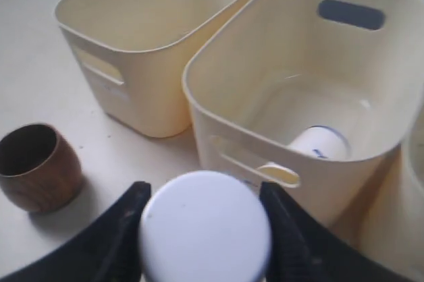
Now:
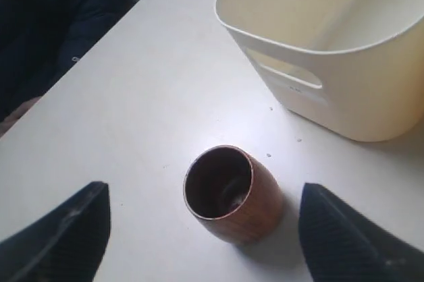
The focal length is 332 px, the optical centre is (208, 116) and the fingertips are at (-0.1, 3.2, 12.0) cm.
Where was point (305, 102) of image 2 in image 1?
[115, 101]
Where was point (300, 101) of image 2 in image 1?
[112, 101]
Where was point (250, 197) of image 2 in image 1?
[50, 159]
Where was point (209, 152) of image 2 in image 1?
[23, 128]
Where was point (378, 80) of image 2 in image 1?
[157, 81]
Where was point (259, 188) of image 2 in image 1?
[61, 155]
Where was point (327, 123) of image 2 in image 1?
[130, 120]
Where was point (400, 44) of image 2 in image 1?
[169, 56]
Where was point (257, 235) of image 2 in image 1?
[52, 197]
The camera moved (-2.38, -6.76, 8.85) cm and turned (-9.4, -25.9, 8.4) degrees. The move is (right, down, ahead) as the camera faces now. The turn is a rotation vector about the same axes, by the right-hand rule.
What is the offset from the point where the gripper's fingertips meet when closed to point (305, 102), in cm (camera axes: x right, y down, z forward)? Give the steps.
Same point in image 1: (115, 101)
Lens distortion: small
Without the rotation = (115, 101) rotated by (9.4, 25.9, -8.4) degrees = (262, 48)
Disparity in y = 48 - 102 = -54 px
Pixels from centre = 48 - 116 = -68 px
Depth = (focal length · move down - pixels from centre · move ahead) / disparity = (332 · (-6.76) - (-68) · 8.85) / (-54) = (-2244.32 - (-601.8)) / (-54) = -1642.52 / (-54) = 30.4 cm
Right of the camera = (x - centre x) · depth / focal length = (305 - 208) · 30.4 / 332 = 8.9 cm
Down from the camera = (y - centre y) · depth / focal length = (102 - 116) · 30.4 / 332 = -1.3 cm
Offset = (right, down, depth) - fingertips = (8.9, -1.3, 30.4) - (-0.1, 3.2, 12.0) = (9.0, -4.5, 18.4) cm
Between the fingers? no
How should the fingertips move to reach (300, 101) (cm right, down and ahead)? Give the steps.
Same point in image 1: (112, 101)
Lens distortion: small
Without the rotation = (112, 101) rotated by (9.4, 25.9, -8.4) degrees = (259, 49)
Disparity in y = 49 - 101 = -52 px
Pixels from centre = 49 - 116 = -67 px
Depth = (focal length · move down - pixels from centre · move ahead) / disparity = (332 · (-6.76) - (-67) · 8.85) / (-52) = (-2244.32 - (-592.95)) / (-52) = -1651.37 / (-52) = 31.8 cm
Right of the camera = (x - centre x) · depth / focal length = (300 - 208) · 31.8 / 332 = 8.8 cm
Down from the camera = (y - centre y) · depth / focal length = (101 - 116) · 31.8 / 332 = -1.4 cm
Offset = (right, down, depth) - fingertips = (8.8, -1.4, 31.8) - (-0.1, 3.2, 12.0) = (8.9, -4.6, 19.8) cm
Between the fingers? no
